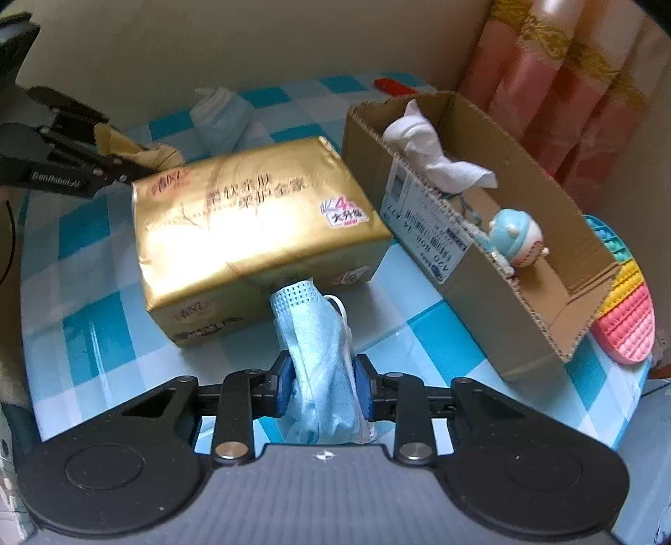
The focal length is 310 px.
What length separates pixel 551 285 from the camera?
0.748ft

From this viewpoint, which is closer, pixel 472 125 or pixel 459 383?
pixel 459 383

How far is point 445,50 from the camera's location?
389 mm

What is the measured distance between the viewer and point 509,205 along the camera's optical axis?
0.25 metres

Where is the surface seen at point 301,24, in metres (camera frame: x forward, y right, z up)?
(0.269, -0.029, 0.310)

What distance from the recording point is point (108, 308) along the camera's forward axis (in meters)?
0.18

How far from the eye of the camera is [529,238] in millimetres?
196

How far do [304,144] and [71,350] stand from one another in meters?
0.21

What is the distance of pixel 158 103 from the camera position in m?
0.27

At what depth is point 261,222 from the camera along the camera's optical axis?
15.1 centimetres

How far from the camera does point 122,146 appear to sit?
173mm

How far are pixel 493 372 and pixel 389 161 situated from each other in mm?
163

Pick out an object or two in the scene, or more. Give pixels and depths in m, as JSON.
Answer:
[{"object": "crumpled blue face mask", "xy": [318, 356], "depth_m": 0.120}, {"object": "open cardboard box", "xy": [474, 272], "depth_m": 0.173}]

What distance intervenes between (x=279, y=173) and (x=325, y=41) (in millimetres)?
284

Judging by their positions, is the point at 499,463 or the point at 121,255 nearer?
the point at 499,463

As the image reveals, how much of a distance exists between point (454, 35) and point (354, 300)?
0.50 m

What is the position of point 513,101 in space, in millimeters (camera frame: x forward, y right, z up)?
(336, 274, 273)

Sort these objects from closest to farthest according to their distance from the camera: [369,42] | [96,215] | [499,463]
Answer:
[499,463] < [96,215] < [369,42]
